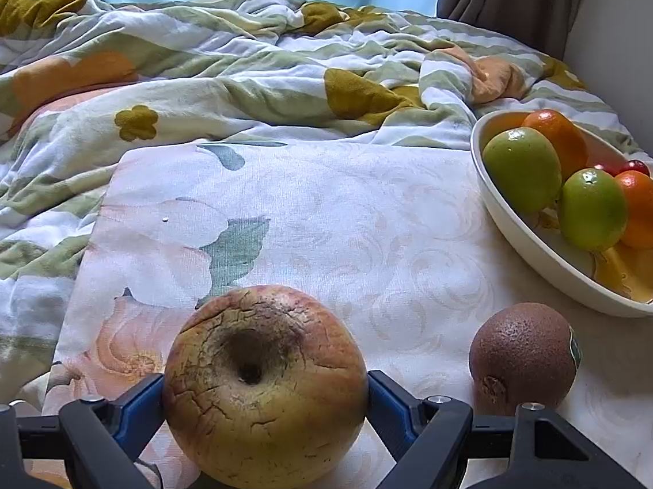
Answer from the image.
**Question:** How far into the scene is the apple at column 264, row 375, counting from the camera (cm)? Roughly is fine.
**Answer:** I'd say 12 centimeters.

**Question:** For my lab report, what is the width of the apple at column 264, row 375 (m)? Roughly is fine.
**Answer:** Around 0.06 meters, I'd say.

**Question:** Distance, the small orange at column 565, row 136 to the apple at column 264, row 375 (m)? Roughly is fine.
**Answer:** That's roughly 0.27 meters.

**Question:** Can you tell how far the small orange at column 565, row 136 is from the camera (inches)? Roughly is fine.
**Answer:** I'd say 9 inches.

